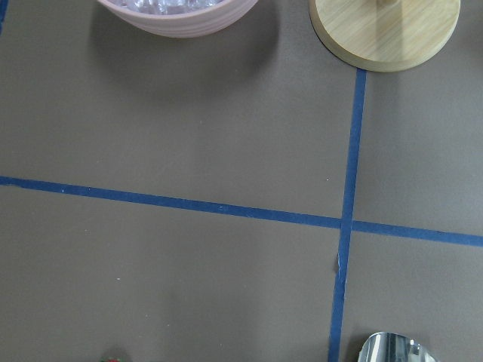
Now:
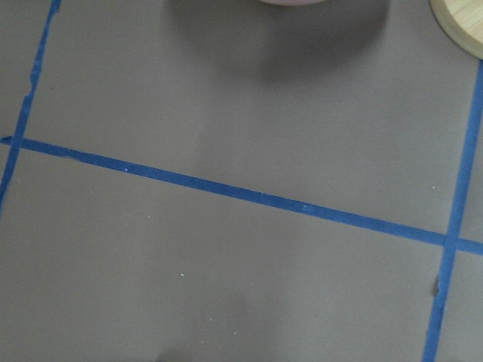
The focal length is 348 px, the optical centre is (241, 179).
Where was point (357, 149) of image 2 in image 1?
[261, 153]
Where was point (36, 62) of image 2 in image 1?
out of view
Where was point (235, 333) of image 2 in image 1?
[169, 325]
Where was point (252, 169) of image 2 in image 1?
[173, 179]
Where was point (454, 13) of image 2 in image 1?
[329, 32]
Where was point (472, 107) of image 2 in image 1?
[353, 109]
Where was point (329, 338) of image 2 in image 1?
[251, 320]
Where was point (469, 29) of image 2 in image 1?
[342, 44]
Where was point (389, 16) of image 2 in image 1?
[278, 38]
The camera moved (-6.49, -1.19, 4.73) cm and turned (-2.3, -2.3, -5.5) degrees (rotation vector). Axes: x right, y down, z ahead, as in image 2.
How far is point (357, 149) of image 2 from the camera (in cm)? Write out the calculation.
Match in image 1: (261, 153)
Lens distortion: small
Without the rotation = (261, 153) rotated by (2.3, 2.3, 5.5) degrees = (278, 142)
Parallax in x = 278 - 357 = -79 px
Pixels from centre = 278 - 241 = 37 px
Depth = (focal length × move right - pixels from centre × move ahead) / parallax = (348 × (-6.49) - 37 × 4.73) / (-79) = (-2258.52 - 175.01) / (-79) = -2433.53 / (-79) = 30.8 cm
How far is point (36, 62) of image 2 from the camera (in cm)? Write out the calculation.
Match in image 1: out of view, so can't triangulate
Depth by eye ≈ 34.0 cm
